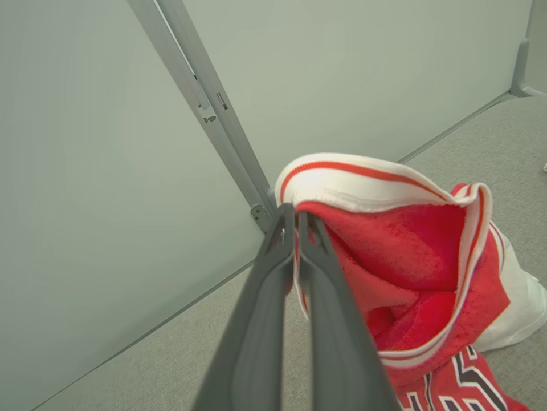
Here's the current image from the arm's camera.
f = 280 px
what's the real distance the garment located at (407, 256) to the surface at (450, 280)
3.9cm.

What's the distance from my viewpoint to the garment located at (407, 256)?
13.0cm.

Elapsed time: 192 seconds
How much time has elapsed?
192 seconds

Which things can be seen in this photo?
Gripper, red and white garment, pale panels, metal frame, grey surface

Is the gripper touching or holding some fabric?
Yes, its jaws are pinching the edge of the fabric.

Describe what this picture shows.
A dark gripper holds up the edge of a red and white garment in front of pale panels, with a grey surface beneath.

